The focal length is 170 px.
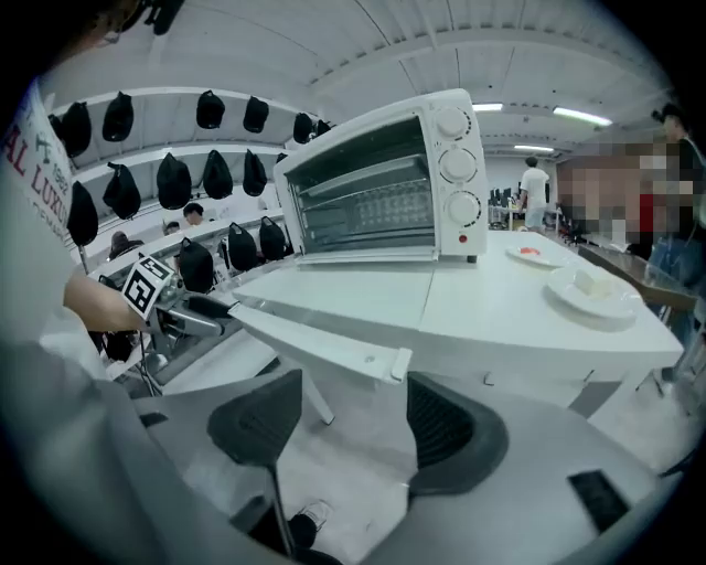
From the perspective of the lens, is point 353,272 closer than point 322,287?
No

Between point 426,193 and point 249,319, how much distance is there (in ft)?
1.675

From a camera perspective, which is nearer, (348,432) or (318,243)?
(318,243)

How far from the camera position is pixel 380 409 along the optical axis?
711 mm

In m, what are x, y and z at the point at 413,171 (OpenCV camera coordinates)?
(0.107, -0.210, 0.251)

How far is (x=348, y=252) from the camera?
0.344 m

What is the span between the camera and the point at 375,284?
0.786ft

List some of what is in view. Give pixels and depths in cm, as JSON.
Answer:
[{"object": "handle", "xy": [319, 337], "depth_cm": 16.4}]

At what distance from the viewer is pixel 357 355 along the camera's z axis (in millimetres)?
133

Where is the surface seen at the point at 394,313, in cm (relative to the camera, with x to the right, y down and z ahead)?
(4.2, 2.5, 16.4)

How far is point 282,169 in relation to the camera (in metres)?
0.323

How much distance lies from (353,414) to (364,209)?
90.1cm

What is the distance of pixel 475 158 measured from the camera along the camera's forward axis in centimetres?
15.6

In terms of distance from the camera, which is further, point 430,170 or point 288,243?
point 288,243

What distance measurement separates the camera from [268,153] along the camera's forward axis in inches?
32.06

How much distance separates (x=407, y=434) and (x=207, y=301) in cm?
87.0

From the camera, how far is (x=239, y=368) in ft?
3.051

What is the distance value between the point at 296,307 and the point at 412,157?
29.5 cm
